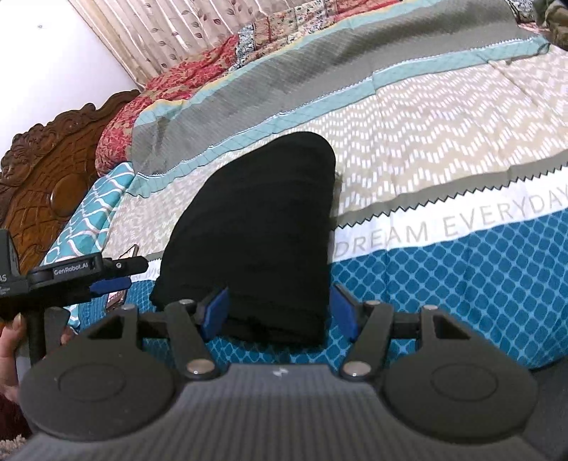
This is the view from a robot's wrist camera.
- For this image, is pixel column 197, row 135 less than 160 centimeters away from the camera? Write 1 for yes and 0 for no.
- 1
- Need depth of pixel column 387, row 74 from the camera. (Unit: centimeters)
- 42.8 centimeters.
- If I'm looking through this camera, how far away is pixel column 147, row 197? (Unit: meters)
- 0.771 meters.
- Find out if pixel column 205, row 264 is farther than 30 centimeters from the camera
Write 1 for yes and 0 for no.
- 0
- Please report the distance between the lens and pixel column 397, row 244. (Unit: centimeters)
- 21.2 centimeters.
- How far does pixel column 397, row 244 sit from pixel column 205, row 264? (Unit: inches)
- 6.7 inches.
